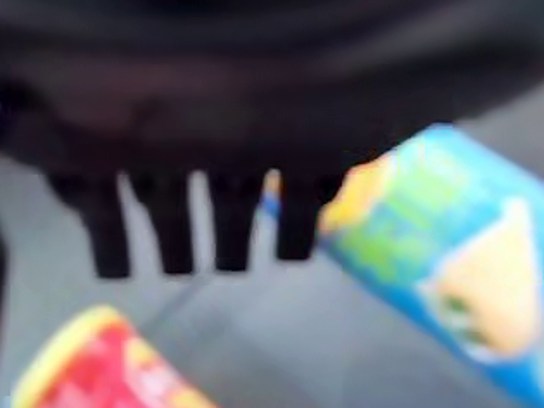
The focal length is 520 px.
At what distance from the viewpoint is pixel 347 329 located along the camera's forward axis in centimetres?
31.8

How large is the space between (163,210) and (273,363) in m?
0.224

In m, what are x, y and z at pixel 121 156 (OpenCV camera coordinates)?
(-0.020, -0.006, 0.069)

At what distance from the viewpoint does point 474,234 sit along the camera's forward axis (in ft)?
0.585

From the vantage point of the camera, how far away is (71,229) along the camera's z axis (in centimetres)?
36.0

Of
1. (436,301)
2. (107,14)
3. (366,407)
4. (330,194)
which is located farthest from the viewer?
(366,407)

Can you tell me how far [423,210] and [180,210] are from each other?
0.104 meters

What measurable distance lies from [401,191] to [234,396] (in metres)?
0.174

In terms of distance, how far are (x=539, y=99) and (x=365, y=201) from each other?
304mm

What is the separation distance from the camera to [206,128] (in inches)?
2.49

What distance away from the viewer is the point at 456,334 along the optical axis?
0.186 m

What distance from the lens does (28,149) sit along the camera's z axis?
68mm

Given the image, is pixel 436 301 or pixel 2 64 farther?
pixel 436 301

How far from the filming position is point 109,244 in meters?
0.115

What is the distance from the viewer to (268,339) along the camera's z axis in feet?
1.034

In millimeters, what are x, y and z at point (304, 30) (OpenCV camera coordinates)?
(3, -16, 53)

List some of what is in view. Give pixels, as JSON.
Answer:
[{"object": "blue tube", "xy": [524, 313]}]

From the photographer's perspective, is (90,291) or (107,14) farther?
(90,291)
